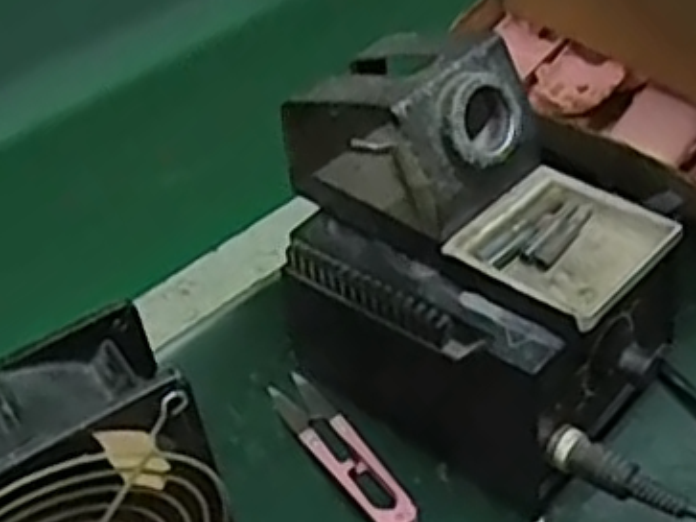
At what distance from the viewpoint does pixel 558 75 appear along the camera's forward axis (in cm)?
65.1

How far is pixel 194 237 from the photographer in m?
0.85

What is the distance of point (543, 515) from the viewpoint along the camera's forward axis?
0.47 metres

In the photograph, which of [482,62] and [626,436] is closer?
[482,62]

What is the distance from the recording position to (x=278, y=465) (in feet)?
1.61

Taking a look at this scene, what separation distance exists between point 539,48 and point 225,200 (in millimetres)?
282

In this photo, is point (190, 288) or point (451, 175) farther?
point (190, 288)

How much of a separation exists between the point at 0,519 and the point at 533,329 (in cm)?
21.0

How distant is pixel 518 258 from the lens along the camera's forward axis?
43.7 centimetres

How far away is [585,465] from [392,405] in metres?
0.11

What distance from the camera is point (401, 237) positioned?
1.522 feet

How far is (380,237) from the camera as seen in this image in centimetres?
46.8

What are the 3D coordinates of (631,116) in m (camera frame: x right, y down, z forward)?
(0.174, -0.089, 0.657)

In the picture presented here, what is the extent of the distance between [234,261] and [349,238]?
0.13 meters

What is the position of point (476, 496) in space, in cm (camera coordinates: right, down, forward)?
(5.7, 10.4, 47.6)

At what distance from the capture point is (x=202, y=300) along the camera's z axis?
1.859ft

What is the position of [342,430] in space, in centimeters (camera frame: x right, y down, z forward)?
(-0.3, 7.8, 49.9)

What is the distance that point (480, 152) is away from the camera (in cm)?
42.7

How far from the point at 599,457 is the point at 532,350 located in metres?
0.06

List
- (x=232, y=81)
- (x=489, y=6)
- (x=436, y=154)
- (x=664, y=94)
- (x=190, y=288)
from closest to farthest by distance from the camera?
(x=436, y=154), (x=190, y=288), (x=664, y=94), (x=489, y=6), (x=232, y=81)

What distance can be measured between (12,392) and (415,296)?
0.18m

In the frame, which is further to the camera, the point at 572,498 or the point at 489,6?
the point at 489,6

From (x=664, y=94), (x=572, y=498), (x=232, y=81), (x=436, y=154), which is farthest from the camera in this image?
(x=232, y=81)
